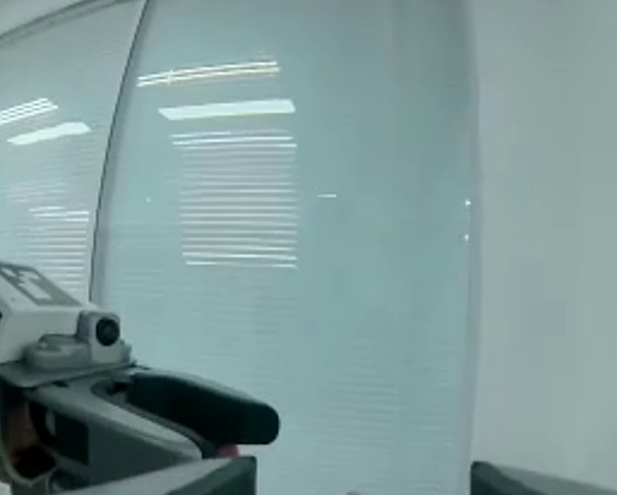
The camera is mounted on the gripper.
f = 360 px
depth separation the point at (x=121, y=342) to the point at (x=63, y=203):
86.7 centimeters
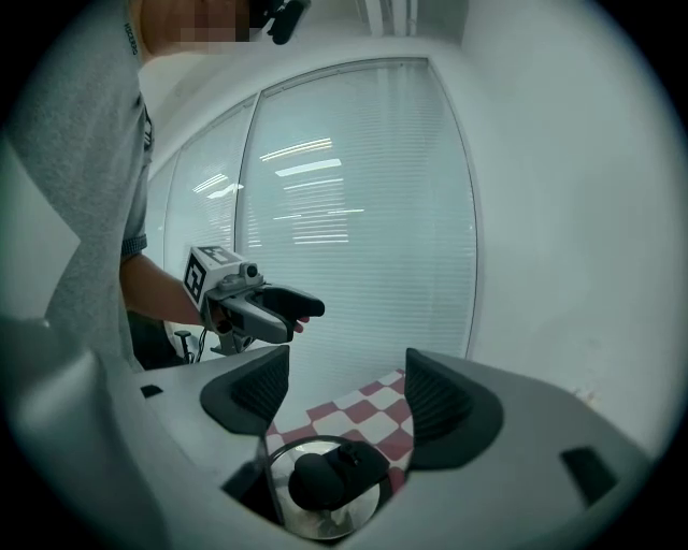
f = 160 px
depth separation the point at (x=476, y=320) to the point at (x=338, y=122):
9.9 centimeters
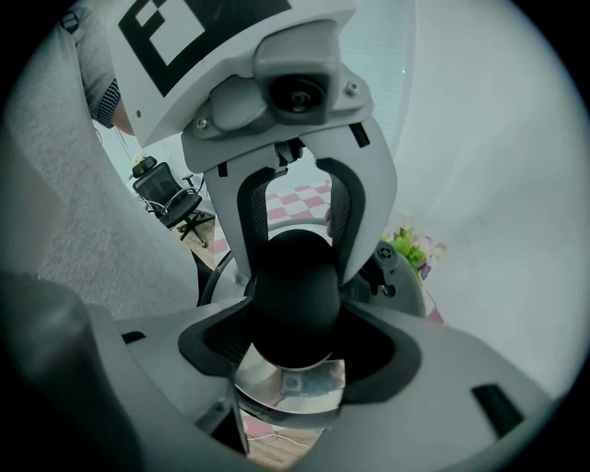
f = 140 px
depth separation the point at (x=347, y=155) to the point at (x=403, y=225):
19.7 centimeters
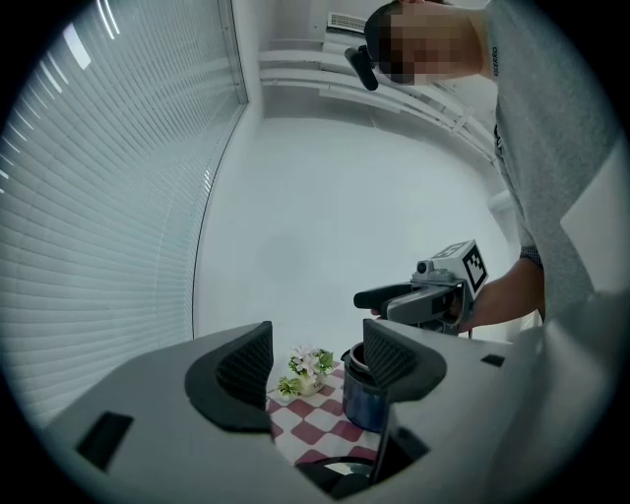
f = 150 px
depth separation the point at (x=223, y=301) to the point at (x=340, y=226):
20.8 centimeters
